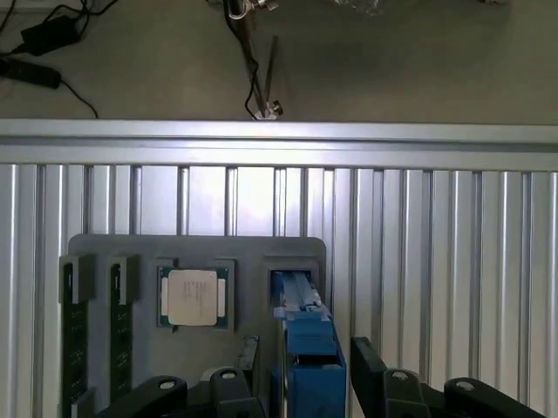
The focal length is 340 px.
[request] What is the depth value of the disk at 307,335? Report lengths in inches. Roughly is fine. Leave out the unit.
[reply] 5
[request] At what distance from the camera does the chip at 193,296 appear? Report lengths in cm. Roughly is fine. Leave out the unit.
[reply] 26
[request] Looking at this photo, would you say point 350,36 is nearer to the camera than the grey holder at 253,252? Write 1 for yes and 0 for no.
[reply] 0
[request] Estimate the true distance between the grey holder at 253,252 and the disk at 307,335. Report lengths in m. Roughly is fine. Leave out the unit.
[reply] 0.16
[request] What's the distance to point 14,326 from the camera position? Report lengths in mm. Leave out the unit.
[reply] 280
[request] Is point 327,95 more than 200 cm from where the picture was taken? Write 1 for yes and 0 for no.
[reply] 0
